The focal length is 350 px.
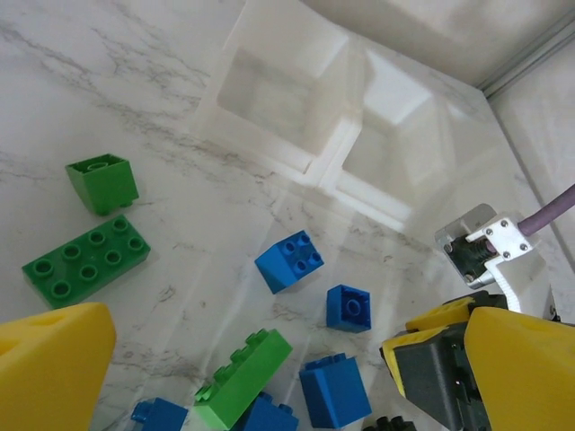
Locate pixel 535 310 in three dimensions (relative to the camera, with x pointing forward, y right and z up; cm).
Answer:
(19.7, 14.1, -5.5)

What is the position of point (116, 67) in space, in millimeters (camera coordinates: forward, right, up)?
(308, -150, 129)

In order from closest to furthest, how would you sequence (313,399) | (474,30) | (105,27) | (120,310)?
(120,310), (313,399), (105,27), (474,30)

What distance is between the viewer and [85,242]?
0.213 m

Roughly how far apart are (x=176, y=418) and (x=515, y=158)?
0.720 metres

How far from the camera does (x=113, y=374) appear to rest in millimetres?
207

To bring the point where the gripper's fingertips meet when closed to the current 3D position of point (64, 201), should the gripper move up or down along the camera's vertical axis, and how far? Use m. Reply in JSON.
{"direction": "up", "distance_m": 0.038}

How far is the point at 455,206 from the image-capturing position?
0.470m

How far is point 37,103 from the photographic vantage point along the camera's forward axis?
0.259 m

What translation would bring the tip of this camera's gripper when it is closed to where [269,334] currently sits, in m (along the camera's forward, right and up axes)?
(0.139, -0.012, -0.051)

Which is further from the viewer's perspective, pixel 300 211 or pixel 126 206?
pixel 300 211

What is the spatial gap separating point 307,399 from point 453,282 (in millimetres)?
237

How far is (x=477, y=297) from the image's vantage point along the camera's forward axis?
0.247m

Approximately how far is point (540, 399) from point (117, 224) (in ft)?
0.744

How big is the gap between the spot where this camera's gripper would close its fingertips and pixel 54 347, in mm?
54

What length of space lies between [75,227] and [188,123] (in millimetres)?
136

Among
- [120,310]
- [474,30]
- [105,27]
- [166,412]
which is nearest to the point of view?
[166,412]

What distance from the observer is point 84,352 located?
3.29 inches

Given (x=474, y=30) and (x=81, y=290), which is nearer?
(x=81, y=290)

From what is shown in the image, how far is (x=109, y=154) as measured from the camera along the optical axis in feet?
0.825

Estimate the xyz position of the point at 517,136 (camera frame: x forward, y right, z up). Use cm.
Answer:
(71.4, 47.3, 16.0)

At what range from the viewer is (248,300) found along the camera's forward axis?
0.271 meters

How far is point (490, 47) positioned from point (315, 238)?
1.997ft

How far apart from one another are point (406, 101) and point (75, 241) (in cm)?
38.3

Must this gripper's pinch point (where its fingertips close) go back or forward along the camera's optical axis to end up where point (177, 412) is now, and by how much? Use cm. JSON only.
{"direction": "forward", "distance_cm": 9.2}

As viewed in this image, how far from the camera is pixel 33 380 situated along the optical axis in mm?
68

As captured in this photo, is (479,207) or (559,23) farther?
(559,23)
